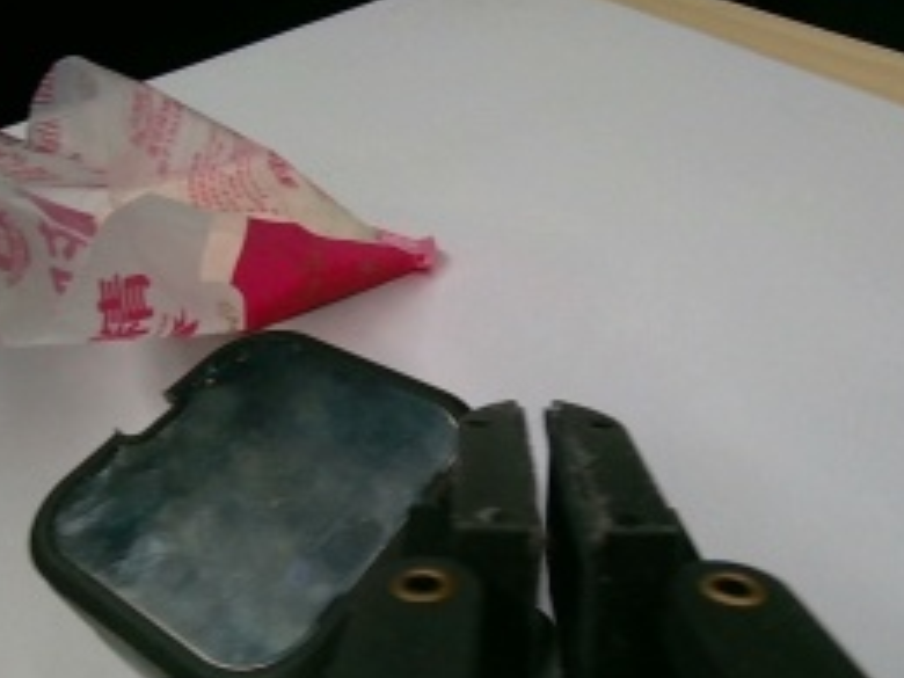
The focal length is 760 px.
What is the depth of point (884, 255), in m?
0.303
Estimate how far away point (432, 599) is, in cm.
6.8
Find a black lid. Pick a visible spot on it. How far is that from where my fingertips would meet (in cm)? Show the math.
Where the fingertips would meet: at (517, 450), depth ≈ 11.2 cm
Black lid: at (245, 512), depth ≈ 13.9 cm
Ahead = object depth - fingertip depth = 13.9 - 11.2 = 2.7 cm
Right of the fingertips ≈ -4.8 cm
Down from the fingertips ≈ 1.3 cm
Straight-line distance = √(ahead² + right² + down²) = √(2.7² + (-4.8)² + 1.3²) = 5.7 cm
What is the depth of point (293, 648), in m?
0.112
